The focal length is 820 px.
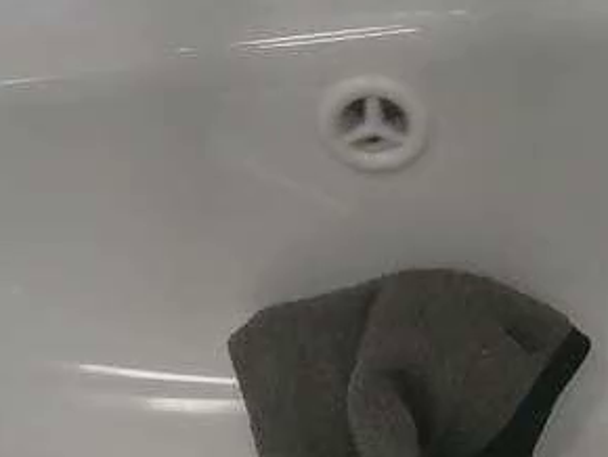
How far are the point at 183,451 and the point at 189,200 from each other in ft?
0.281

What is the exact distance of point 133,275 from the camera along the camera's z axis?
266 mm

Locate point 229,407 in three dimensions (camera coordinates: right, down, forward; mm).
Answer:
(-25, 60, 270)

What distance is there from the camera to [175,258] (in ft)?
0.852

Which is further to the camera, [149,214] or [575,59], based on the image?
[149,214]

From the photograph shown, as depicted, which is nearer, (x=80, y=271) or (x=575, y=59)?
(x=575, y=59)

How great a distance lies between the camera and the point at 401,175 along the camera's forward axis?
0.227m

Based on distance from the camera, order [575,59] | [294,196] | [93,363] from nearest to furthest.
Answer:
[575,59]
[294,196]
[93,363]

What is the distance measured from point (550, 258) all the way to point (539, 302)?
1.3 centimetres

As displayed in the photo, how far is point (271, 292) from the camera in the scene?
0.842ft

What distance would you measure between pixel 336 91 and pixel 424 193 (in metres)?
0.037

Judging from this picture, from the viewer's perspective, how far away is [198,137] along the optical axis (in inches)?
9.31

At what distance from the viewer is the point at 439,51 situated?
208 mm

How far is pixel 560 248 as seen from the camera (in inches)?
8.85

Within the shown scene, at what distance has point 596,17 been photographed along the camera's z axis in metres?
0.196

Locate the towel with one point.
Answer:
(407, 376)

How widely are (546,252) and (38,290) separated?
164 millimetres

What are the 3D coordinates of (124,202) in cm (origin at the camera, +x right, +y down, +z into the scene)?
(-5.4, -0.7, 25.4)
